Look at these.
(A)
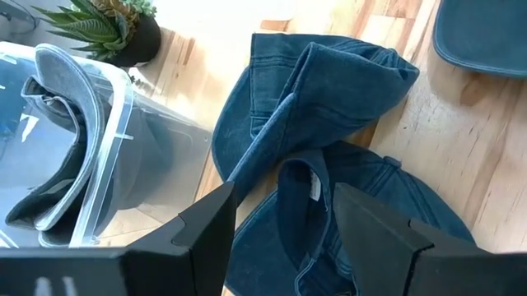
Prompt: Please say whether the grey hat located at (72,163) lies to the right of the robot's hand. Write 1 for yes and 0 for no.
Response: 0

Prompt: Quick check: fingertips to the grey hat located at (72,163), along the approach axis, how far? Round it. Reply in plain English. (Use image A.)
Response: Something like 14 centimeters.

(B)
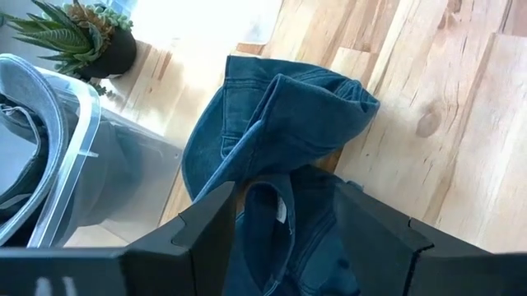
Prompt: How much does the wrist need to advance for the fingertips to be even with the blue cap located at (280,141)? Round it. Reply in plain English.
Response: It's 10 centimeters.

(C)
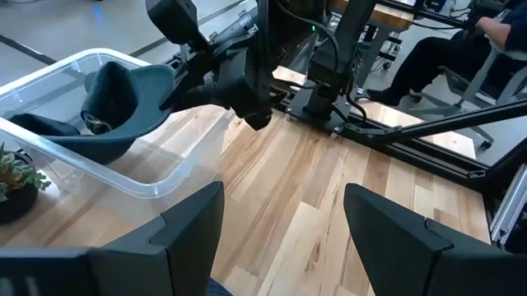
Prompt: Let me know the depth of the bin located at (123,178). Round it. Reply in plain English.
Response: Roughly 25 centimeters from the viewpoint.

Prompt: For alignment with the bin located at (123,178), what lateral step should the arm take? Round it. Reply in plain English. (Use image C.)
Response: Maybe 15 centimeters left.

